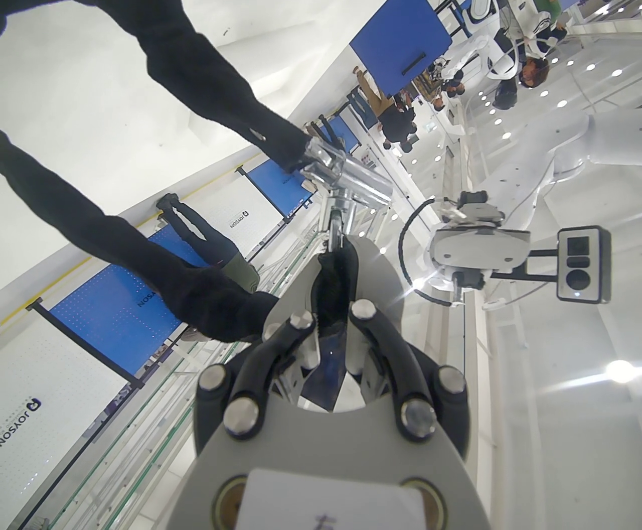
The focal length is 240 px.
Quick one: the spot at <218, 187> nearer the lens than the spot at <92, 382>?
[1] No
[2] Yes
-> 1
